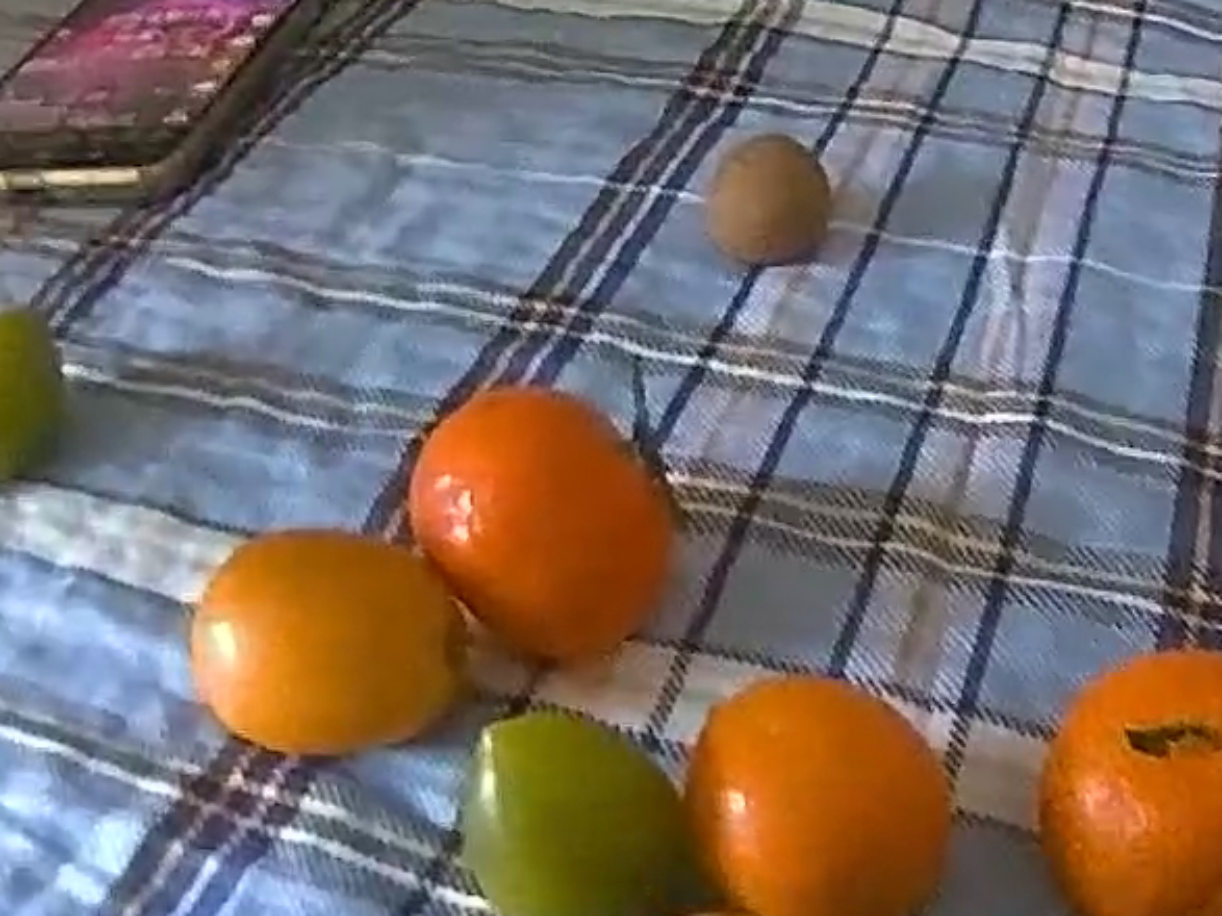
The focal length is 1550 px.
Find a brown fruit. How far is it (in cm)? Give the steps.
Location: (775, 205)
Edges: (705, 207), (829, 190)
Size in pixels = √((829 - 705)² + (207 - 190)²) = 125 px
True size ≈ 2.4 cm
Depth = focal length · true size / size in pixels = 1550 · 2.4 / 125 = 29.8 cm
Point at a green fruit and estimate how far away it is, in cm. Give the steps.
Location: (577, 825)
Edges: (463, 824), (685, 824)
Size in pixels = 685 - 463 = 222 px
True size ≈ 2.7 cm
Depth = focal length · true size / size in pixels = 1550 · 2.7 / 222 = 18.9 cm
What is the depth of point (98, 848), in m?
0.199
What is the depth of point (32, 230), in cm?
31.5
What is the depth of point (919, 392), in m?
0.266
